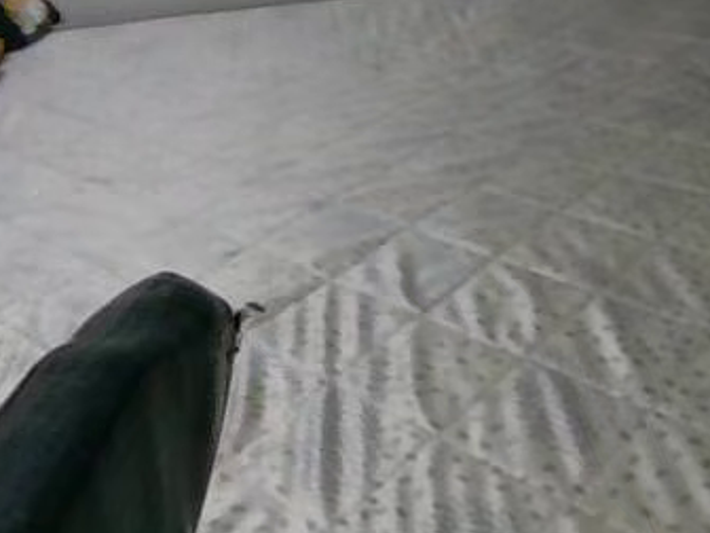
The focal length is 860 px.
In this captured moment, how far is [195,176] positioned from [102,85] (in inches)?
13.30

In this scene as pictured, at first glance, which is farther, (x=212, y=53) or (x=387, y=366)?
(x=212, y=53)

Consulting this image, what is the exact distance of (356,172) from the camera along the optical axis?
0.877m

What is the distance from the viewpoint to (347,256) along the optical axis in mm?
751

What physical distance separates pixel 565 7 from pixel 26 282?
2.719 ft

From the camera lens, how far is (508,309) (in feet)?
2.153

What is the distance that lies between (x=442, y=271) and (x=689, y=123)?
14.14 inches

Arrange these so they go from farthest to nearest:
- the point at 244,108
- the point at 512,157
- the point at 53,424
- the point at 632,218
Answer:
the point at 244,108
the point at 512,157
the point at 632,218
the point at 53,424

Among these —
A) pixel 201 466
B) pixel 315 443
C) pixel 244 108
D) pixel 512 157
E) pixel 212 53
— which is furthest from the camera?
pixel 212 53

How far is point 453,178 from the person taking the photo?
843 millimetres

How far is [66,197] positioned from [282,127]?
0.242 meters

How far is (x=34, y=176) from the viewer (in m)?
0.971

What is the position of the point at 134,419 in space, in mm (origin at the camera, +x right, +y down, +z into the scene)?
(-18, 13, 75)

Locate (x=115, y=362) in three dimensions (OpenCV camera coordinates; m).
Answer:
(-0.021, 0.008, 0.077)

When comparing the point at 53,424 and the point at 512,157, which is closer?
the point at 53,424

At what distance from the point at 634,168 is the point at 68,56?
855 millimetres

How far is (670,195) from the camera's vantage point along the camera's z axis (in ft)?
2.515

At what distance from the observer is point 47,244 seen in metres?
0.841

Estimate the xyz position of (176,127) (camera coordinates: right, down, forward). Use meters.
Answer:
(-0.204, -0.160, 1.032)

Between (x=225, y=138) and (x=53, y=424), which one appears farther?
(x=225, y=138)

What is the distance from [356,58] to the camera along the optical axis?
3.775ft

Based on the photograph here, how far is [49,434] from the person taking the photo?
0.068 metres

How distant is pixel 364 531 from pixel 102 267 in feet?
1.308
